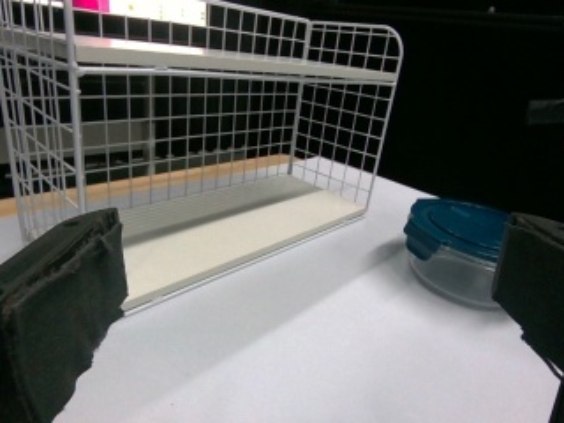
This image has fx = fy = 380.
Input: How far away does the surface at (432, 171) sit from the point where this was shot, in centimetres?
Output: 93.1 centimetres
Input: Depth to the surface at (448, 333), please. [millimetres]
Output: 342 millimetres
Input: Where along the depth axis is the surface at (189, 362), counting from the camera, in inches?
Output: 10.7 inches
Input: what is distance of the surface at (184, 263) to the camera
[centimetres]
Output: 36.3 centimetres
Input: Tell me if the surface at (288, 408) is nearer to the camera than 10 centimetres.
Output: No
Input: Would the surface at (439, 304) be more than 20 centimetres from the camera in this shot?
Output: Yes
